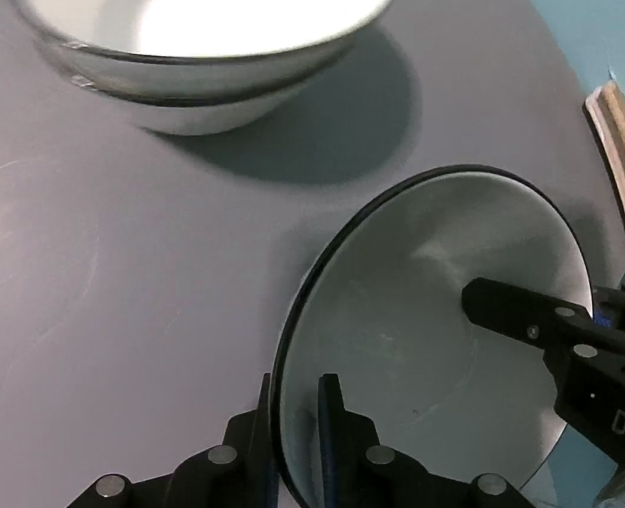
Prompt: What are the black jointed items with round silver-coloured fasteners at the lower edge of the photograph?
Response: Robotic gripper fingers

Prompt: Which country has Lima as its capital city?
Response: Lima is the capital city of Peru.

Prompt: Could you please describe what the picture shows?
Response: The picture shows black mechanical grippers grasping a tilted white bowl with a dark rim, while further bowls of a similar kind are stacked on a grey surface nearby.

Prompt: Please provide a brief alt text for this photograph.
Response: Black robotic grippers hold a dark-rimmed white bowl above a grey surface.

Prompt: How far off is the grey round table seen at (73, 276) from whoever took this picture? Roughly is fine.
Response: Roughly 118 millimeters.

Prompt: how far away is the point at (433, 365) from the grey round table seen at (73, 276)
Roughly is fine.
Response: Roughly 149 millimeters.

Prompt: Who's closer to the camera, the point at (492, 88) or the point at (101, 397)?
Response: The point at (101, 397).

